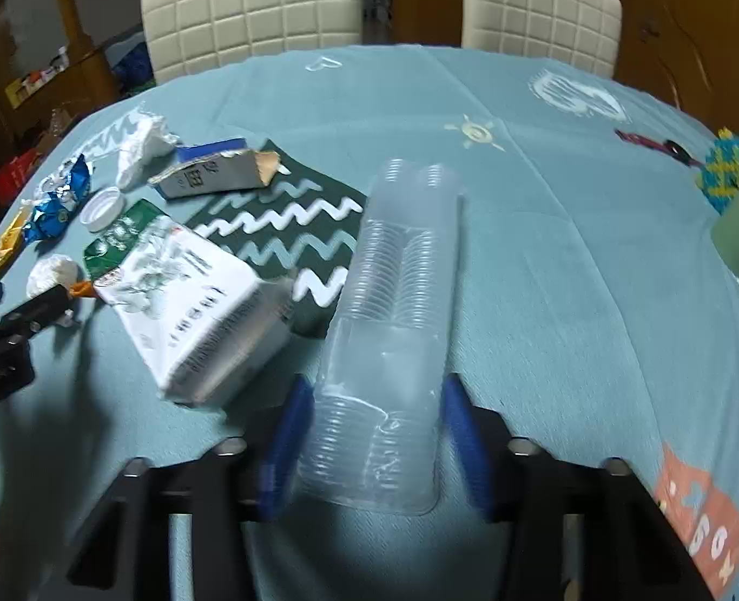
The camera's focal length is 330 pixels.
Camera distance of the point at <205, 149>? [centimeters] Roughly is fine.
19 centimeters
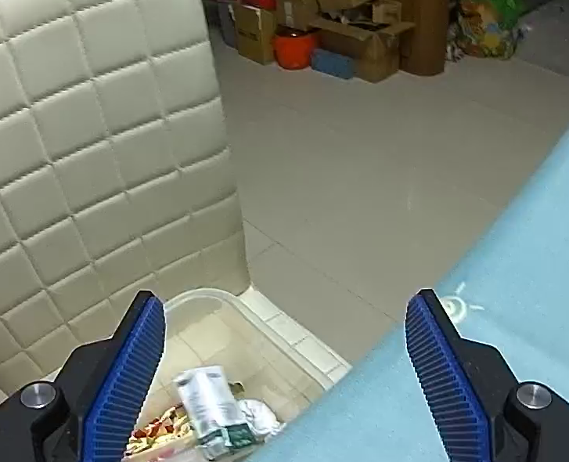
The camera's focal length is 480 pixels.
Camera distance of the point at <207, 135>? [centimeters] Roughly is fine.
51 centimeters
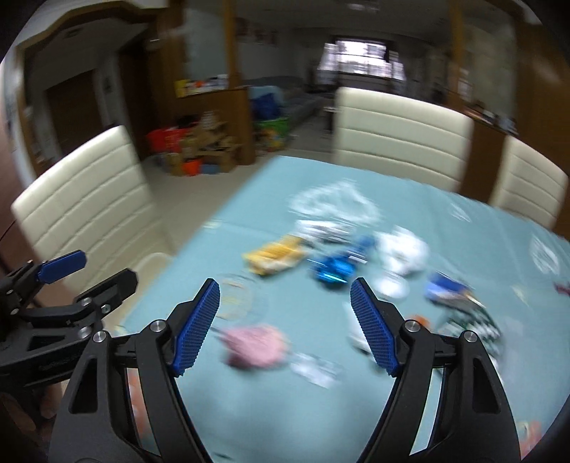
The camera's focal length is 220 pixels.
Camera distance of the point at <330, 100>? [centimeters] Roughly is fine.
405 centimeters
